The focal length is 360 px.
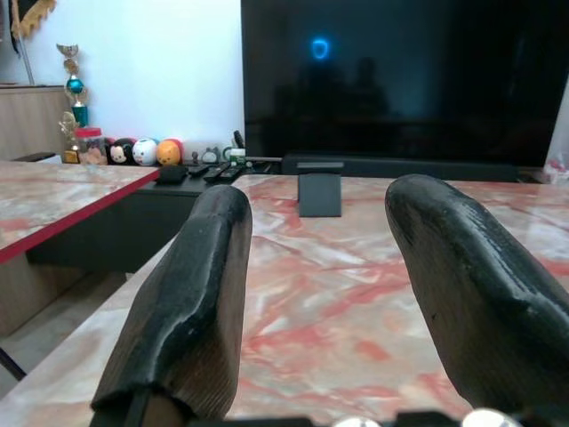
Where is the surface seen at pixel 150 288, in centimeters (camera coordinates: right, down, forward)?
(-2.2, 1.4, 6.1)

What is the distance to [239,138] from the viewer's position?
152.4 cm

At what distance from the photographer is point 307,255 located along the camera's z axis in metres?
0.434

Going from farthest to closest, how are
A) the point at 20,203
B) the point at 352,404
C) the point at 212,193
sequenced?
1. the point at 20,203
2. the point at 352,404
3. the point at 212,193

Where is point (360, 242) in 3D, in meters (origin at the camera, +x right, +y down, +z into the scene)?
(0.104, 0.044, 0.466)

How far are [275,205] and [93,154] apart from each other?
1254 mm

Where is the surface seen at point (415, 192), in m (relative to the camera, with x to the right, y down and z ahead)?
(0.033, -0.004, 0.086)

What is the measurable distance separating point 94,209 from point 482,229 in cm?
70.1

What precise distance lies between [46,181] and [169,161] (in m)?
0.777

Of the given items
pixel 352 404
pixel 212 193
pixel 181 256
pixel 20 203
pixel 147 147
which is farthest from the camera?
pixel 147 147

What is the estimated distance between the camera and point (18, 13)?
152.1 cm

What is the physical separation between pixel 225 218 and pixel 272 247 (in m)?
0.385

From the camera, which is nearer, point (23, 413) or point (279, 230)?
point (23, 413)

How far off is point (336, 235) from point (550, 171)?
1189 millimetres

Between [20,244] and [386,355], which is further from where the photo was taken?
[20,244]

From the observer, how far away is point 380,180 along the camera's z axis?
754 millimetres

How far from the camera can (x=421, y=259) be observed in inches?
3.27

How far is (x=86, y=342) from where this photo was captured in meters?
0.297

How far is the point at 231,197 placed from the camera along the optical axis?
0.280 ft

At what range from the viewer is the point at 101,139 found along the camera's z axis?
1557mm

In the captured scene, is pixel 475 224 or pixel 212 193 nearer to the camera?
pixel 475 224

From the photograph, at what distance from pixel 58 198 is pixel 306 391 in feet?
2.062

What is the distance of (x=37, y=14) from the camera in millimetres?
1514
